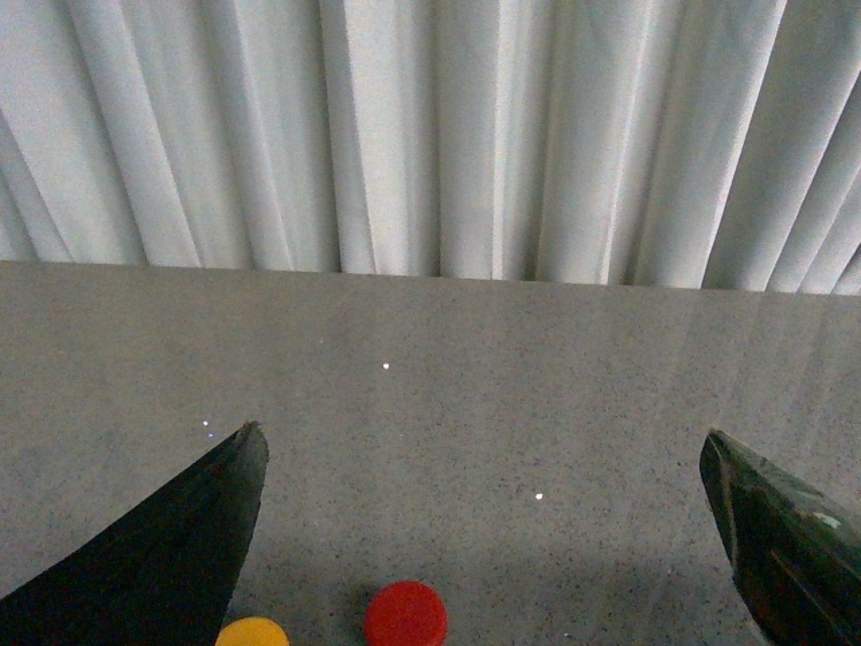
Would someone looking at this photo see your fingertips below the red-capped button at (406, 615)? No.
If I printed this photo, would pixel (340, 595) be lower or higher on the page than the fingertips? Pixel (340, 595) is lower in the photo.
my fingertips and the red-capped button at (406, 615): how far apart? Distance is 18.4 centimeters.
